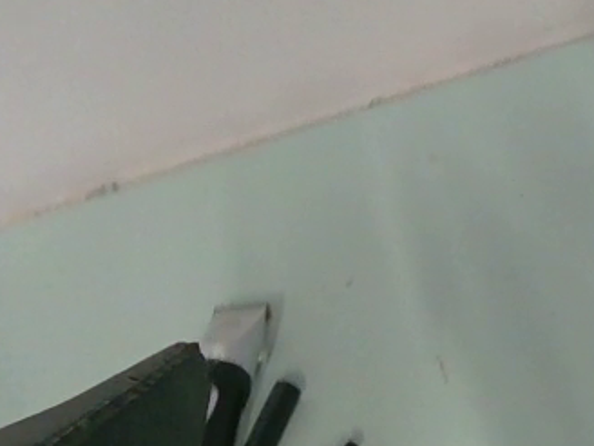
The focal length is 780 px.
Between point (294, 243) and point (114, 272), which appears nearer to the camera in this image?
point (294, 243)

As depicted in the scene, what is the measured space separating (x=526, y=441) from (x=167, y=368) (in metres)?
0.34

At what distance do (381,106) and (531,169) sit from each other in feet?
0.59

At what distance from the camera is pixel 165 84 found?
2.370 feet

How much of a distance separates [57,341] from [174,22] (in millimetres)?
277

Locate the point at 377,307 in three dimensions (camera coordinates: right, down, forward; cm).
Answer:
(5.6, 5.8, 53.7)

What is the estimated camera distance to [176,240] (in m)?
0.67

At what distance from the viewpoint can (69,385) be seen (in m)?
0.59

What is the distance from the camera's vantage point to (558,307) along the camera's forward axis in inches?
18.90

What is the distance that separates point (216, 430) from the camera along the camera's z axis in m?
0.47

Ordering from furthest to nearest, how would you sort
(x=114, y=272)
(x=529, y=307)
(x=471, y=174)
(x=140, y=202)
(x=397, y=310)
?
(x=140, y=202)
(x=114, y=272)
(x=471, y=174)
(x=397, y=310)
(x=529, y=307)

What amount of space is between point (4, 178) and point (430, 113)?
39.4cm

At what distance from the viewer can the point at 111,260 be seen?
68.4cm

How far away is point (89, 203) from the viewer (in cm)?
76.0

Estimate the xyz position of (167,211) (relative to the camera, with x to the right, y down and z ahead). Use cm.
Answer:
(-10.9, -0.9, 71.1)

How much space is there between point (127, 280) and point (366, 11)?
304mm

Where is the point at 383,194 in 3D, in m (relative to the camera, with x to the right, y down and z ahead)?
(0.070, -0.022, 0.623)

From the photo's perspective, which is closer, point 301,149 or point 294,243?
point 294,243

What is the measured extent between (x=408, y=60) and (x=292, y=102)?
0.372 feet

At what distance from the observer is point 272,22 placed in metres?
0.69

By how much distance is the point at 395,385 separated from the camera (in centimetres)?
48.4

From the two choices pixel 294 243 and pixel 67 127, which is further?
pixel 67 127

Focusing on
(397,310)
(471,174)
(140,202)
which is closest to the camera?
(397,310)
